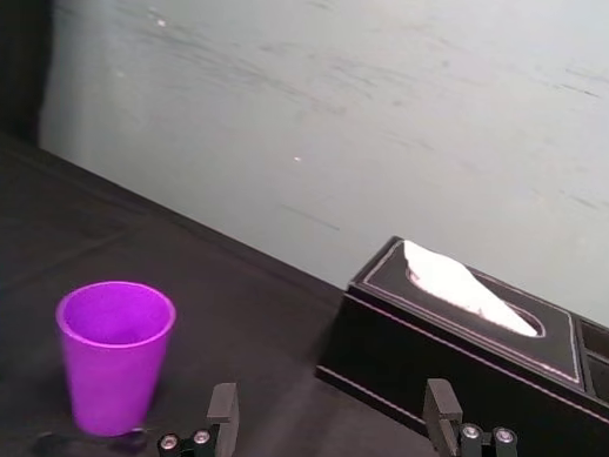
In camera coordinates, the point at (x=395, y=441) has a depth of 13.5 in.
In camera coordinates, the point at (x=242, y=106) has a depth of 31.6 in.
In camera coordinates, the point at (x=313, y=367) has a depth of 15.5 in.
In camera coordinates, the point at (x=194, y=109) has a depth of 33.3 in.
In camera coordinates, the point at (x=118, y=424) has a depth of 10.9 in.
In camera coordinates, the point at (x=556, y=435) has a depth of 12.1 in.
